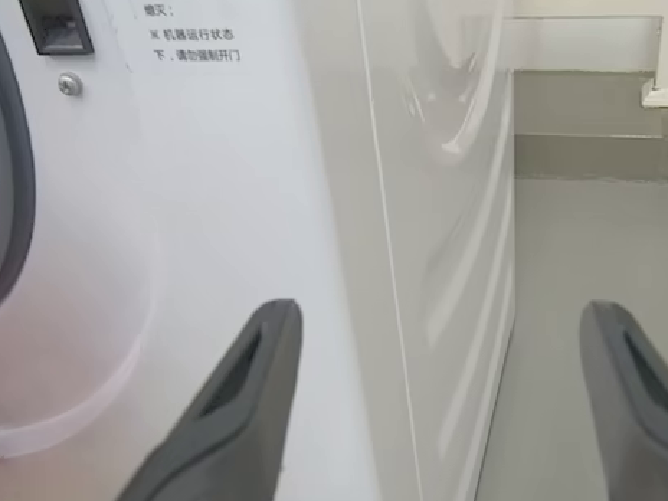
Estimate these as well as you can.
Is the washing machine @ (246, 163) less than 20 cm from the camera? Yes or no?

no

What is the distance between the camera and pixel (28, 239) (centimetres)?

about 33.9 cm

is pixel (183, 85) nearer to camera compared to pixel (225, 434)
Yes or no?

no

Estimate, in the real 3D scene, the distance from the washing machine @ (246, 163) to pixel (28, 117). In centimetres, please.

about 10.7 cm

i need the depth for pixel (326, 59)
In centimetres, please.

about 23.5 cm

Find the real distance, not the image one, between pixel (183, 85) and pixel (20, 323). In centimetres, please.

about 19.9 cm

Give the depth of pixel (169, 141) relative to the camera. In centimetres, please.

about 25.1 cm

